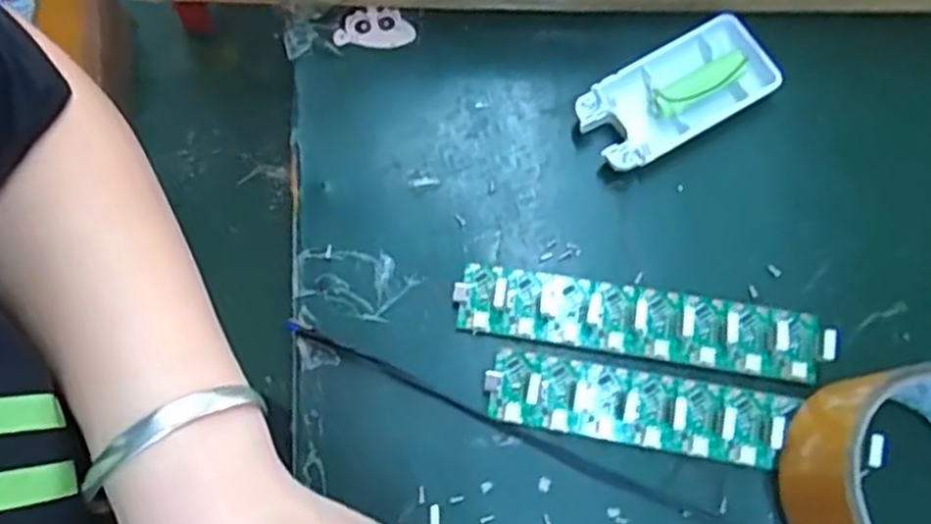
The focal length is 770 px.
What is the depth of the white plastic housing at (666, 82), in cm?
36.6
